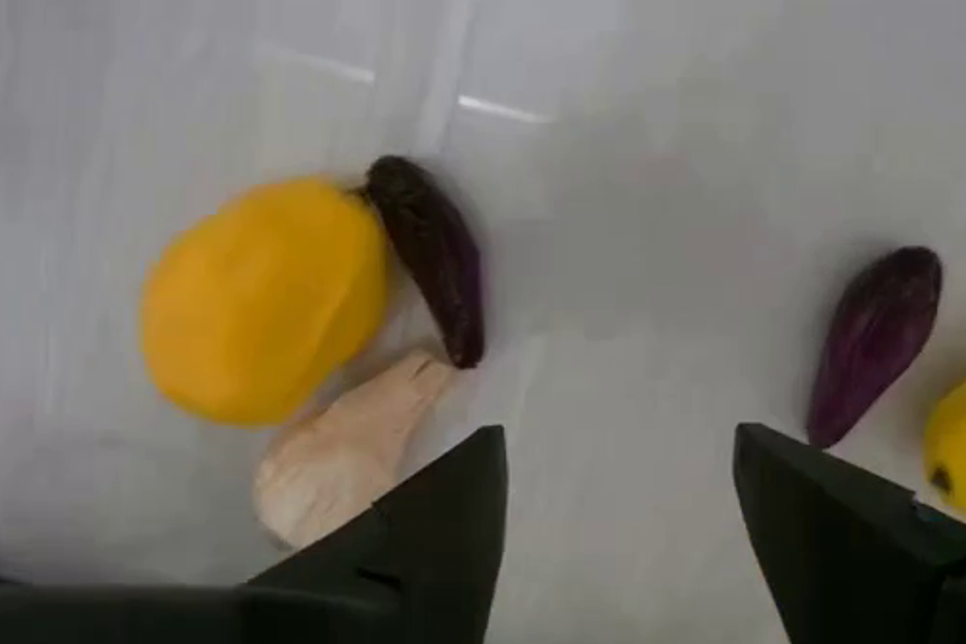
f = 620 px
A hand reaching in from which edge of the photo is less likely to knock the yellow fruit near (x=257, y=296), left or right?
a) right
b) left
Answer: a
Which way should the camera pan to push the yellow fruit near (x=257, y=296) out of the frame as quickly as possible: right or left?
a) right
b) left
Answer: a
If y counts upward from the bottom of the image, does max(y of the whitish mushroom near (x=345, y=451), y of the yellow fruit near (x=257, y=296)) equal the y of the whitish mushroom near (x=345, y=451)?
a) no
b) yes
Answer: a
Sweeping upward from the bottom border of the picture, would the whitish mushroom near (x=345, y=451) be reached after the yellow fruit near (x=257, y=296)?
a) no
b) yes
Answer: a
